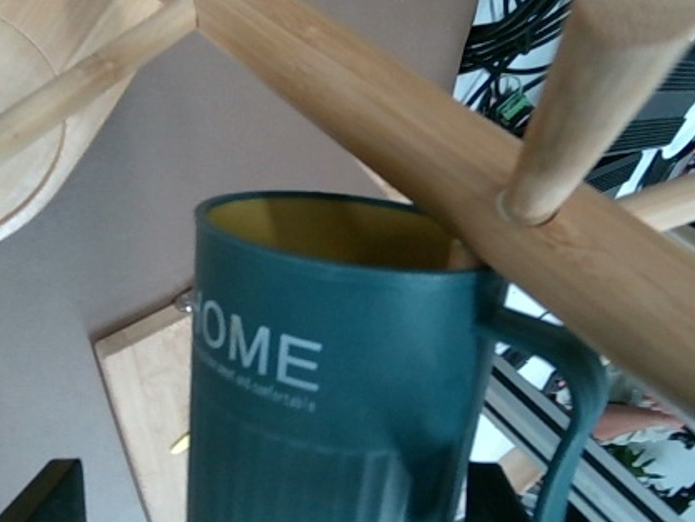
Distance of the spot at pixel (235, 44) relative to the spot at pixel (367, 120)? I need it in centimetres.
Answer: 5.6
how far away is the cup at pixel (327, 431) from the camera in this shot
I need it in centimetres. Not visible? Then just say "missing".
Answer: 14.2
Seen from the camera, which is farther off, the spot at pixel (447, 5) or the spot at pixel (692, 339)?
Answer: spot at pixel (447, 5)
